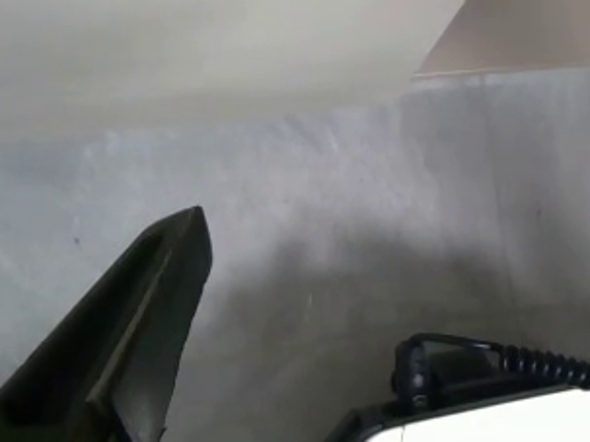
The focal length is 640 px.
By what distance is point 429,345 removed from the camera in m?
0.50

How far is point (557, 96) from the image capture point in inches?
26.25

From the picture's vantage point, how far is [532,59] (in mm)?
542

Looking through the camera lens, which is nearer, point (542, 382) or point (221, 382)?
point (542, 382)

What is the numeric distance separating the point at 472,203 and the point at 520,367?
0.812 feet

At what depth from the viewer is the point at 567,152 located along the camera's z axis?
66.8 centimetres

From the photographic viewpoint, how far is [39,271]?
2.163 feet

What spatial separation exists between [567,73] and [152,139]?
44.3cm

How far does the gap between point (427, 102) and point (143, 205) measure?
30.7cm

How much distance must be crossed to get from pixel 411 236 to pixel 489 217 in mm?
89

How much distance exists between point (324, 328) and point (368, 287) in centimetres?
6.4

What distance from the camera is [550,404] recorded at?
16.84 inches

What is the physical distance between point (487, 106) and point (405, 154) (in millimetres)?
104

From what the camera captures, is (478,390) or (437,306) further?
(437,306)

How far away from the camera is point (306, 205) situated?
0.67 metres

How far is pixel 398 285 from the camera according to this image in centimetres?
67.0

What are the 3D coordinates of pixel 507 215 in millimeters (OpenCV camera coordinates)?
(232, -8, 669)

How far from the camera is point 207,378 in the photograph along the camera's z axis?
0.67m

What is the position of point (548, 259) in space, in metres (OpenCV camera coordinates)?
(0.282, 0.042, 0.672)

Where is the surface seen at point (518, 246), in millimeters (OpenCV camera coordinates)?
(247, 27, 671)
